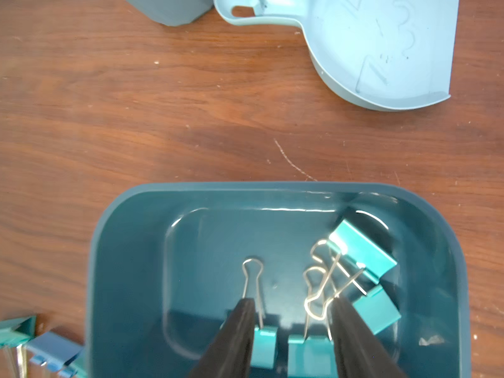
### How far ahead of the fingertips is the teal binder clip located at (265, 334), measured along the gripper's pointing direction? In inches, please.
About 2.0 inches

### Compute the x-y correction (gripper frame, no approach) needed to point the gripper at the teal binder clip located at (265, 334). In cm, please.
Left: 1.4 centimetres, then down: 9.9 centimetres

